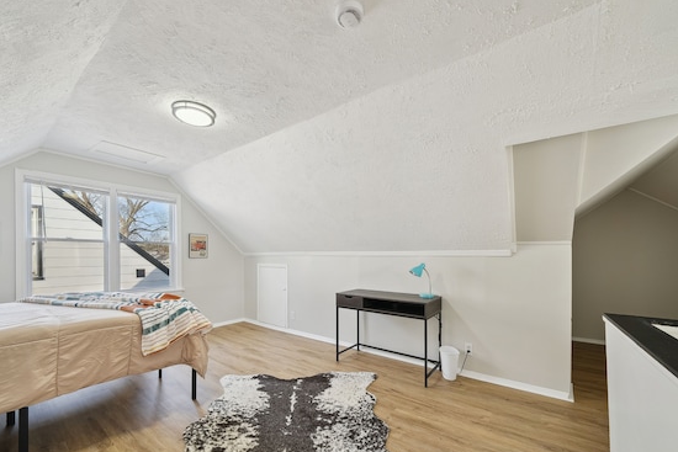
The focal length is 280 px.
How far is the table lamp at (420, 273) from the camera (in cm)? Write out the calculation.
Opposite edges: (416, 265), (431, 298)
Actual size ≈ 39.7 cm
Size in pixels = sqrt((431 - 416)^2 + (298 - 265)^2) = 36 px
Distance from the camera = focal length * actual size / size in pixels = 280 * 39.7 / 36 = 308.8 cm
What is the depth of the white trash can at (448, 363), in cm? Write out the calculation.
Opposite edges: (449, 345), (449, 381)
Actual size ≈ 36.4 cm
Size in pixels = 381 - 345 = 36 px
Distance from the camera = focal length * actual size / size in pixels = 280 * 36.4 / 36 = 283.1 cm
